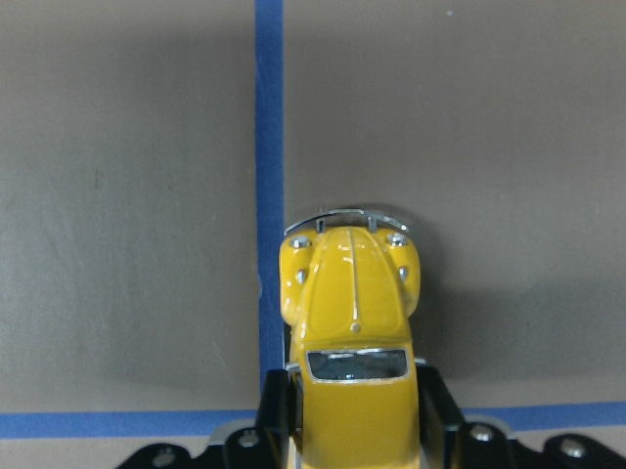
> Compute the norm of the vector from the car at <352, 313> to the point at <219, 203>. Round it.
7cm
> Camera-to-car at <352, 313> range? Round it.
14cm
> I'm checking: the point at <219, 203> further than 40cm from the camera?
no
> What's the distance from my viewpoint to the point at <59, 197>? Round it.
17cm
